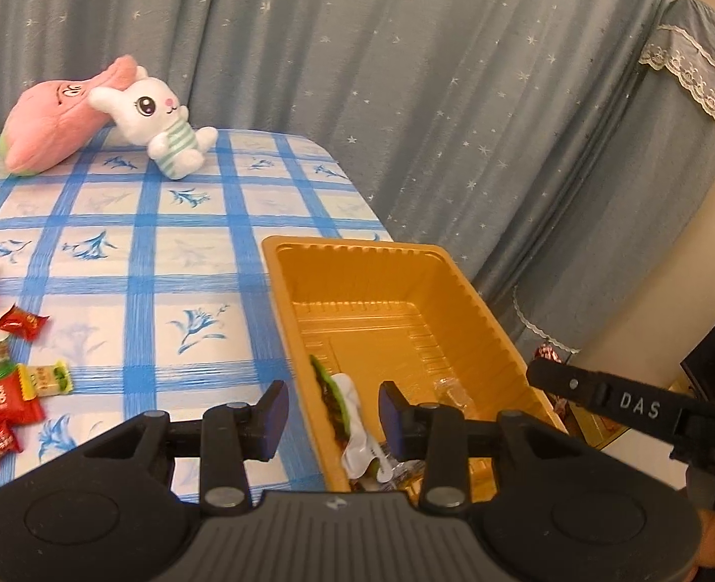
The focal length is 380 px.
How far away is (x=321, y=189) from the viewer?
57.6 centimetres

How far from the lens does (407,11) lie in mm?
638

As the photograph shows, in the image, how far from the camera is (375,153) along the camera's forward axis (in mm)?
870

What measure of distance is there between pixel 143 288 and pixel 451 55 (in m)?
0.862

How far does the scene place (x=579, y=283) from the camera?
1.071m

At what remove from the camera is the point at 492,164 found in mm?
1021

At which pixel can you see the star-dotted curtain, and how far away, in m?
[396,104], 0.788 m

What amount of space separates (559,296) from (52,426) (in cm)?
129.3

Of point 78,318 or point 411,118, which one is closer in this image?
point 78,318

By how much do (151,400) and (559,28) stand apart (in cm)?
119.6

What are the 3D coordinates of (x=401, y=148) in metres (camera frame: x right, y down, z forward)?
(0.112, -0.357, 0.899)

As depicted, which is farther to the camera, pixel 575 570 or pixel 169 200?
pixel 169 200

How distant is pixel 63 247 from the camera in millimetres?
315

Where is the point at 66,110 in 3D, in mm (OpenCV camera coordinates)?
(-386, -247, 352)

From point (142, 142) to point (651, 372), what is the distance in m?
1.667

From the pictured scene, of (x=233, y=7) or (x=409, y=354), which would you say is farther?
(x=233, y=7)

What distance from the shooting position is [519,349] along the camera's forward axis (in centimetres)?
126.8

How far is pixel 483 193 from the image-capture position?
1076 millimetres
